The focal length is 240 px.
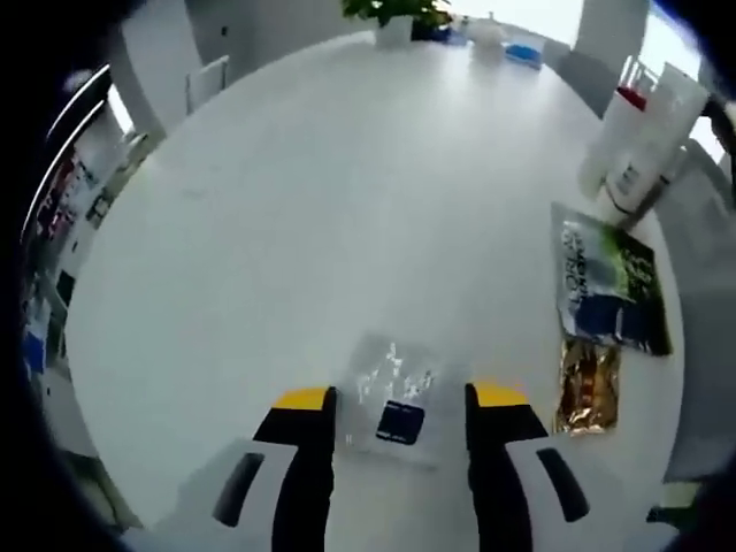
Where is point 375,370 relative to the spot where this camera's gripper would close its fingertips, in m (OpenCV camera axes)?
(-0.007, -0.002, 0.005)

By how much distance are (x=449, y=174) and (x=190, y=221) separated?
27.1cm

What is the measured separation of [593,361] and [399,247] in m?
0.161

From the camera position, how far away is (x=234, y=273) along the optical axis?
0.526ft

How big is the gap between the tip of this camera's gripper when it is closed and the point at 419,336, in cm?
3.0

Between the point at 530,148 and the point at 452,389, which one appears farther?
the point at 530,148

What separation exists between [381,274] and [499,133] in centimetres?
22.6

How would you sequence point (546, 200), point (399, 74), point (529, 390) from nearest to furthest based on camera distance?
point (529, 390) → point (546, 200) → point (399, 74)

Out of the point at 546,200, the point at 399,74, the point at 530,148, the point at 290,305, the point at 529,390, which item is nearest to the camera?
the point at 529,390

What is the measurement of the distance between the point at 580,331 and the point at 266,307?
21.5cm

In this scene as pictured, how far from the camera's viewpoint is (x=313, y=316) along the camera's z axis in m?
0.144

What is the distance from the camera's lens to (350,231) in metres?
0.170

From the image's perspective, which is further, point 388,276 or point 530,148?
point 530,148

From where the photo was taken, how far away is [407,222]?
171mm

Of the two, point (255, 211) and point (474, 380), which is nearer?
point (474, 380)

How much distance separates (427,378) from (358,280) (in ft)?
0.240

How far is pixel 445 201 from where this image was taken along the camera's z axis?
7.04 inches

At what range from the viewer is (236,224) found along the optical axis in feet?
0.595

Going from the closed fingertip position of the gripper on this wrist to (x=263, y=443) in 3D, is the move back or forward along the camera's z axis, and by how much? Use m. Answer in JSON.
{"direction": "back", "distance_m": 0.066}

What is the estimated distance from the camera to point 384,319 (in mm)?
142

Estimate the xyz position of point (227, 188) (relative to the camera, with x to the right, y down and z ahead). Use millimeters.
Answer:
(-181, -105, 207)

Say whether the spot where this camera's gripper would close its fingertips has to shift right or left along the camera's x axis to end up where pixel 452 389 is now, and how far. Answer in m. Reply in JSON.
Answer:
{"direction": "right", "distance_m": 0.036}

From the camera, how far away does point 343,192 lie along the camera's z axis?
0.616ft

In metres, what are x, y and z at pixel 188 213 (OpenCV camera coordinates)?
(-0.235, -0.081, 0.198)

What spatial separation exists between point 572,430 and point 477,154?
0.246 m

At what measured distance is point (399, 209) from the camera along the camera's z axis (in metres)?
0.177

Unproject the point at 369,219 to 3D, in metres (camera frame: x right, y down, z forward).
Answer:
(-0.016, -0.047, 0.174)
